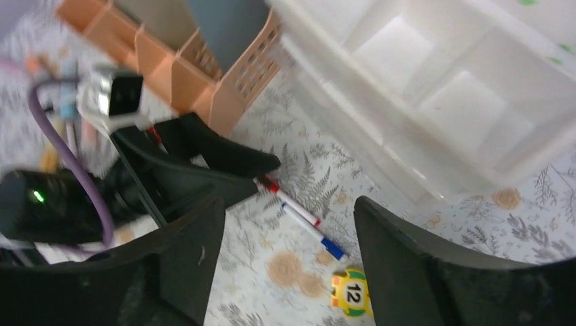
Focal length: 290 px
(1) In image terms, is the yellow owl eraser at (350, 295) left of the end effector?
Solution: No
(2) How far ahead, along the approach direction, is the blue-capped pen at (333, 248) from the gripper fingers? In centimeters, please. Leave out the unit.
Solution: 7.7
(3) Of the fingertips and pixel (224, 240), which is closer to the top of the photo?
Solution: The fingertips
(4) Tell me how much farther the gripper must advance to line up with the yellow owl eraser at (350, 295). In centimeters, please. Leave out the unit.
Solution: 2.4
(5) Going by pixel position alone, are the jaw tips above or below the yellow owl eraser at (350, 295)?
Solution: Above
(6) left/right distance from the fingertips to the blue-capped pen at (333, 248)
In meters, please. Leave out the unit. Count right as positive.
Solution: +0.054
